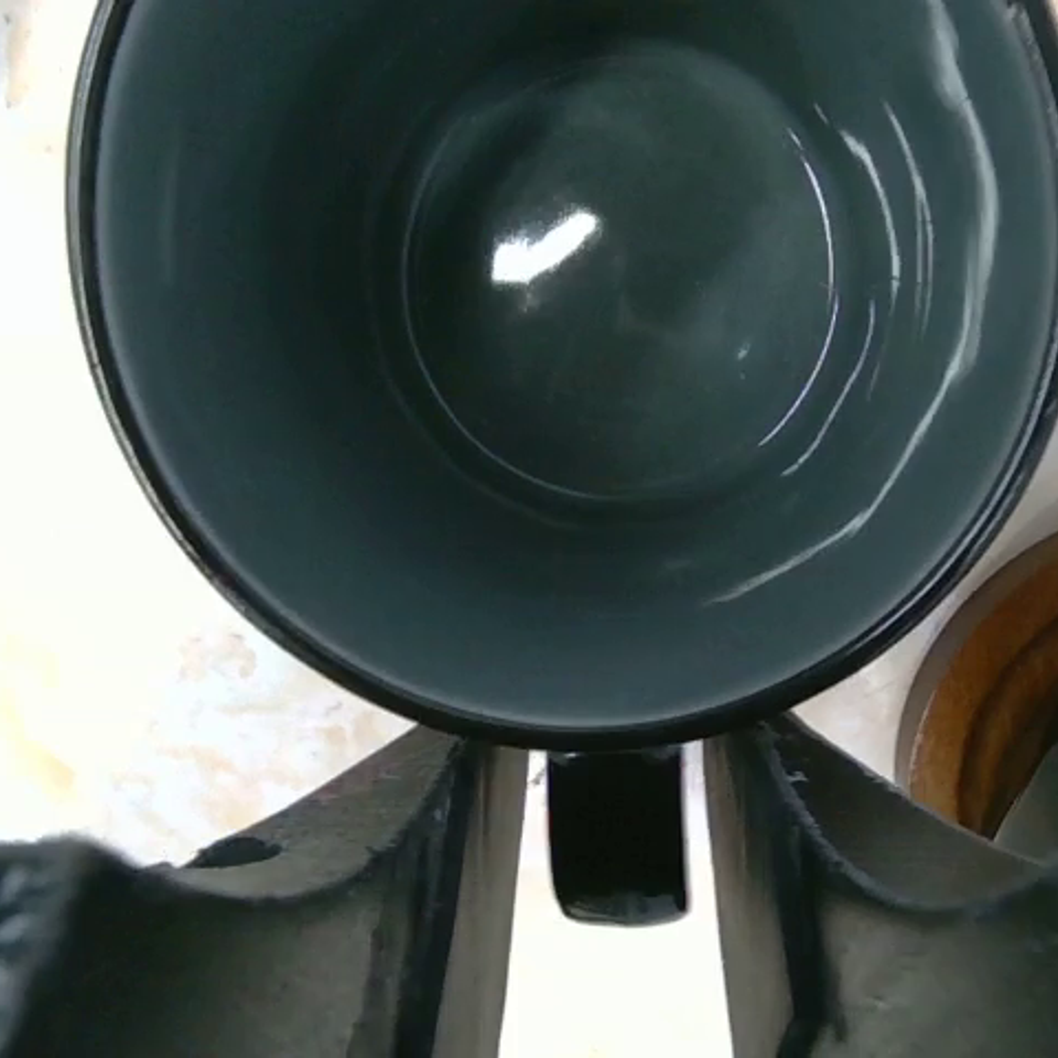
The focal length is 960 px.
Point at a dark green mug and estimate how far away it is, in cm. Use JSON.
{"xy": [580, 285], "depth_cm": 15.6}
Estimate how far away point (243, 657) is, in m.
0.196
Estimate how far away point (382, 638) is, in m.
0.109
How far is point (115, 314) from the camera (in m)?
0.104
